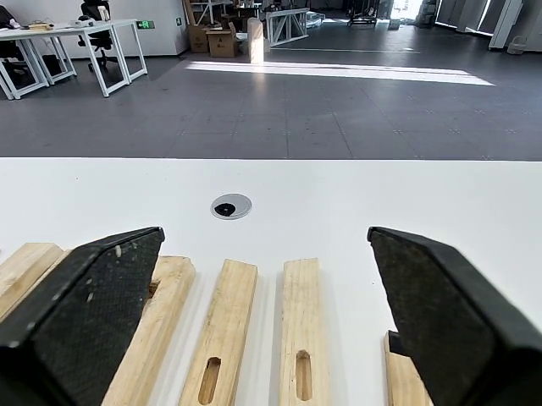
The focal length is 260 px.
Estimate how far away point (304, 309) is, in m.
0.21
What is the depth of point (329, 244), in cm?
30.5
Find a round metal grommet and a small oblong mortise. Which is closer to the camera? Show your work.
Round metal grommet: pixel (232, 206), depth ≈ 36.2 cm
Small oblong mortise: pixel (209, 380), depth ≈ 18.2 cm
Comparison: 18.2 < 36.2
Closer to the camera: small oblong mortise
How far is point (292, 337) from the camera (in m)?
0.20
